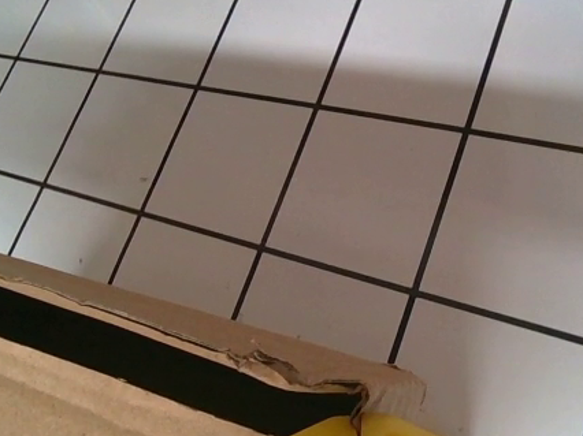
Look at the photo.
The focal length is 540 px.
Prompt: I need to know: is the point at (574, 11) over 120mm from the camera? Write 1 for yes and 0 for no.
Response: 1

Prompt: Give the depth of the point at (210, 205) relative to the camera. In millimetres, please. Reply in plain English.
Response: Looking through the camera, the point at (210, 205) is about 362mm away.

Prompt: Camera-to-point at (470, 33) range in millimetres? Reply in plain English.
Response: The point at (470, 33) is at a depth of 330mm.

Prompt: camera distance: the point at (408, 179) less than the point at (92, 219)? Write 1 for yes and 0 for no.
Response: 1

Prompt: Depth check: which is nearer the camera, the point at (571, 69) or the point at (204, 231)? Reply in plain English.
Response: Comparing the point at (571, 69) and the point at (204, 231), the smaller distance from the camera belongs to the point at (571, 69).

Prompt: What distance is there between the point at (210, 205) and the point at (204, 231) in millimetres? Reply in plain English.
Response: A string stretched from the point at (210, 205) to the point at (204, 231) would measure 18mm.

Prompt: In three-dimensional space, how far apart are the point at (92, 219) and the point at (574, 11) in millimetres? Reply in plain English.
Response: The point at (92, 219) and the point at (574, 11) sit about 342mm from each other.

